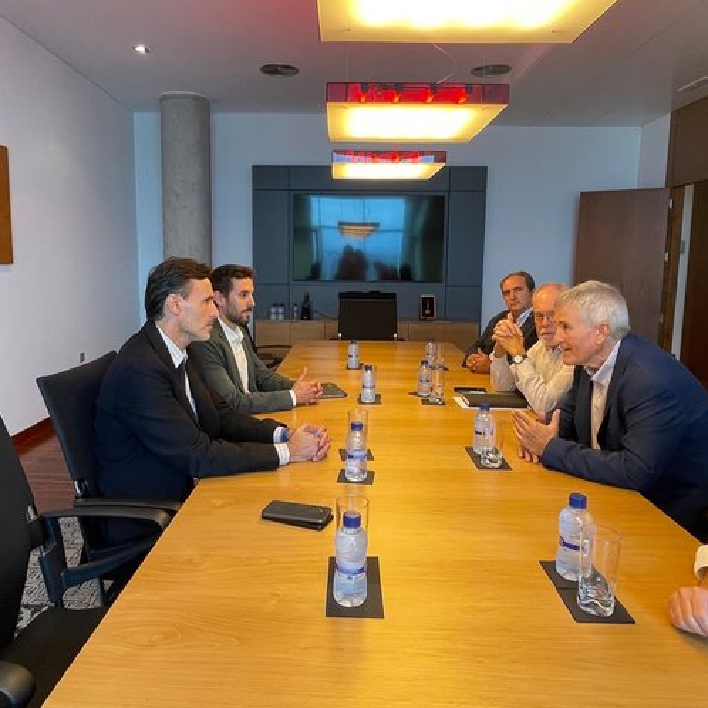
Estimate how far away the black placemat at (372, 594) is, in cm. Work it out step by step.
Edge pixels: (369, 556), (369, 619)
True size parallel to the image plane ≈ 10.8 cm
Size in pixels = 619 − 556 = 63 px
Focal length ≈ 710 px
Distance = focal length × true size ÷ size in pixels = 710 × 10.8 ÷ 63 = 121.7 cm
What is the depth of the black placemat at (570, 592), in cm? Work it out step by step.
Edge pixels: (539, 566), (635, 621)
True size parallel to the image plane ≈ 19.8 cm
Size in pixels = √((635 − 539)² + (621 − 566)²) = 111 px
Distance = focal length × true size ÷ size in pixels = 710 × 19.8 ÷ 111 = 126.6 cm
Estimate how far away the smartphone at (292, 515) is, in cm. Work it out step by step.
Edge pixels: (261, 510), (333, 520)
True size parallel to the image plane ≈ 16.6 cm
Size in pixels = √((333 − 261)² + (520 − 510)²) = 73 px
Distance = focal length × true size ÷ size in pixels = 710 × 16.6 ÷ 73 = 161.5 cm
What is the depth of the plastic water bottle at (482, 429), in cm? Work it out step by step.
Edge pixels: (484, 403), (484, 455)
True size parallel to the image plane ≈ 16.0 cm
Size in pixels = 455 − 403 = 52 px
Distance = focal length × true size ÷ size in pixels = 710 × 16.0 ÷ 52 = 218.5 cm
